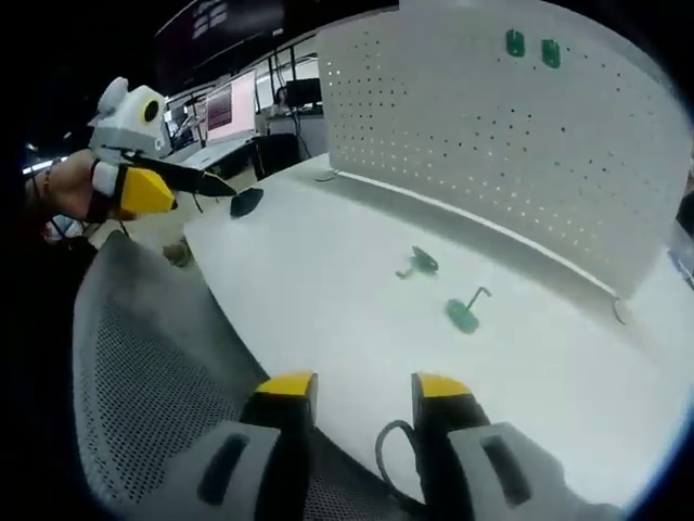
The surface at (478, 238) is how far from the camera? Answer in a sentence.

The image puts the surface at (478, 238) at a depth of 32.9 cm.

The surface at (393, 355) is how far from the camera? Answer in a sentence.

The image puts the surface at (393, 355) at a depth of 20.9 cm.

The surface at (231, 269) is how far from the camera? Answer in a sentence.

The image puts the surface at (231, 269) at a depth of 31.2 cm.

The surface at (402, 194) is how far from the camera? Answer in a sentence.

The image puts the surface at (402, 194) at a depth of 43.6 cm.

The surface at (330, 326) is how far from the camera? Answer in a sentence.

The image puts the surface at (330, 326) at a depth of 23.8 cm.

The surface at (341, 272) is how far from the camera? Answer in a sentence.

The image puts the surface at (341, 272) at a depth of 29.3 cm.

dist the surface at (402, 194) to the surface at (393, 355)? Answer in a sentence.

The distance of the surface at (402, 194) from the surface at (393, 355) is about 32.6 cm.

